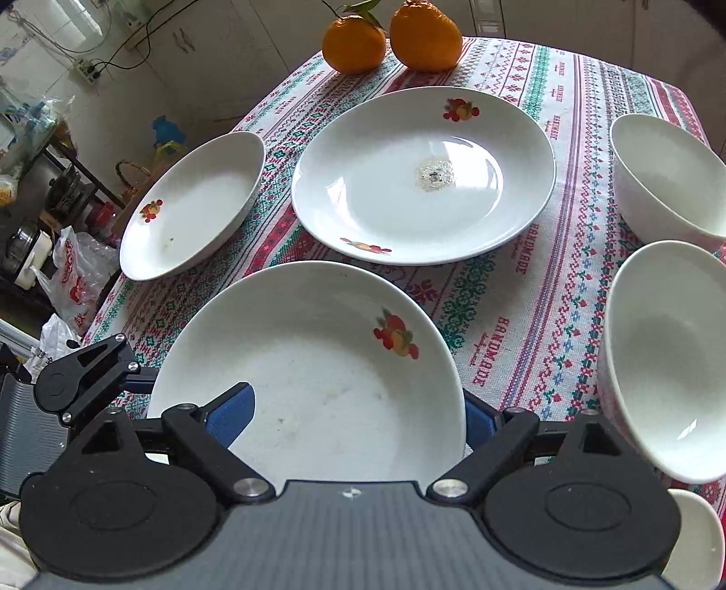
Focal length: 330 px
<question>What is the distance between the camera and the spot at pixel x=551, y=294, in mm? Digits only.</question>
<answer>168</answer>
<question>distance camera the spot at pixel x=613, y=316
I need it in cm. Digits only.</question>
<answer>11.0</answer>
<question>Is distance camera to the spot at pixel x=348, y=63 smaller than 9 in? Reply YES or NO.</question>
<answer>NO.</answer>
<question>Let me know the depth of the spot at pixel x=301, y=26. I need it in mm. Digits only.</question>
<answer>861</answer>
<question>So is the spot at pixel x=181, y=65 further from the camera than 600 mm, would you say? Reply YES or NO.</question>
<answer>YES.</answer>
